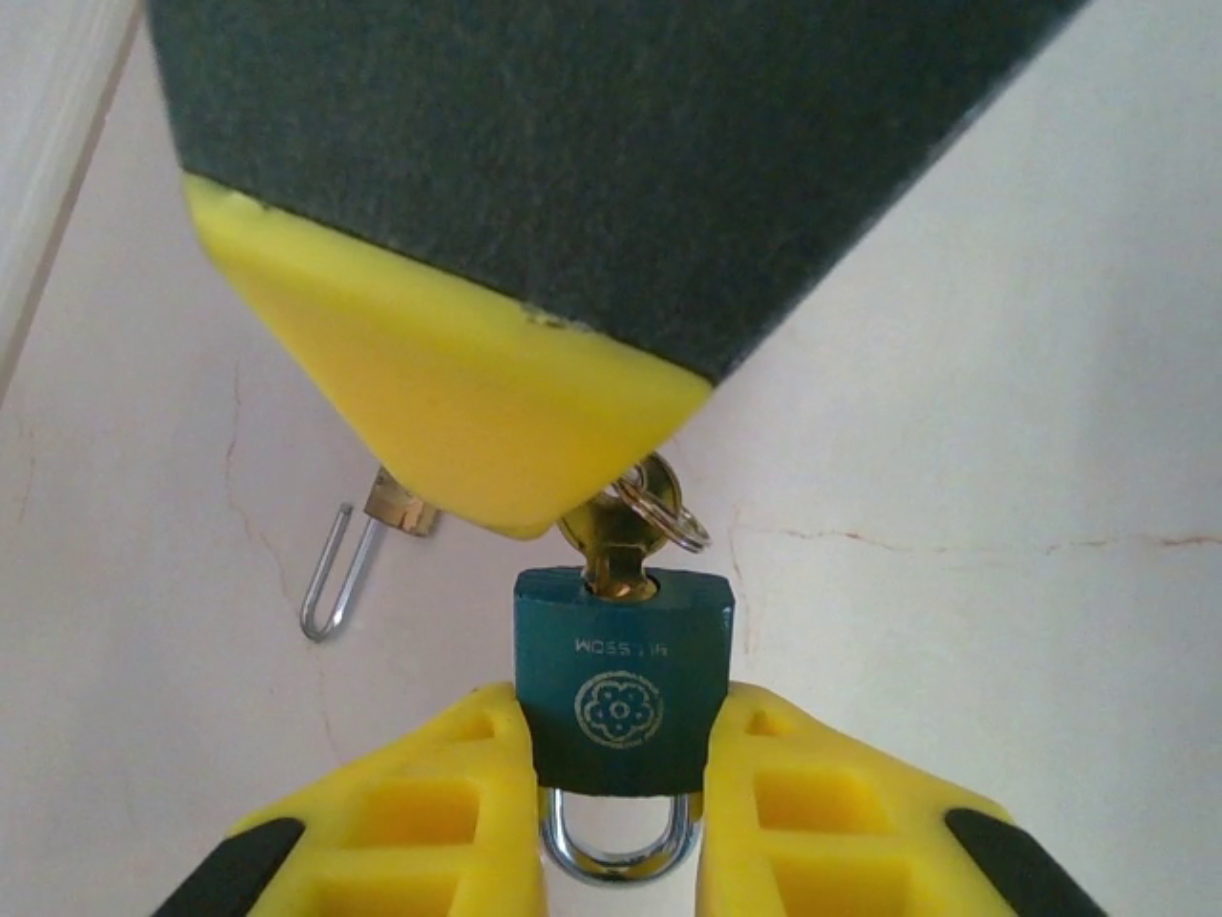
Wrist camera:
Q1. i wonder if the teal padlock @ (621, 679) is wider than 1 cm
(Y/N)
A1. Y.

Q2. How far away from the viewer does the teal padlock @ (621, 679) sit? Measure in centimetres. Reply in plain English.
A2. Roughly 8.0 cm.

